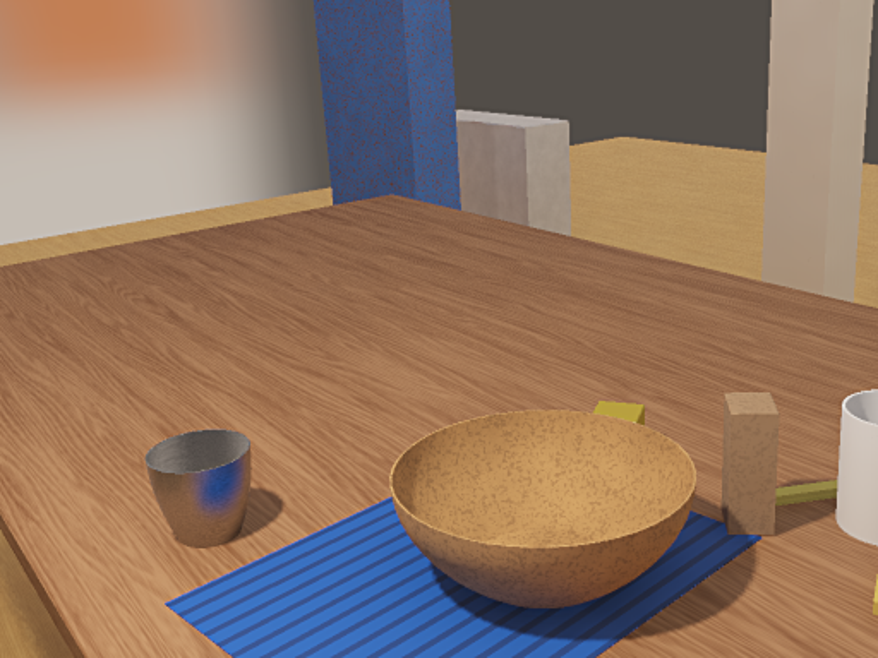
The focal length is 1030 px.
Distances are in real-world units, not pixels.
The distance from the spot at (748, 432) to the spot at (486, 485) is 21.1cm.
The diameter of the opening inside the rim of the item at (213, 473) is 8.1cm.
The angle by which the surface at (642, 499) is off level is 50°.
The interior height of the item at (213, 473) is 6.7cm.
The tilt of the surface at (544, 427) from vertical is 12°.
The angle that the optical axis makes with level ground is 18°.
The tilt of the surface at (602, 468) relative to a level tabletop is 56°.
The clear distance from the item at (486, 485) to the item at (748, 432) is 4.0cm.
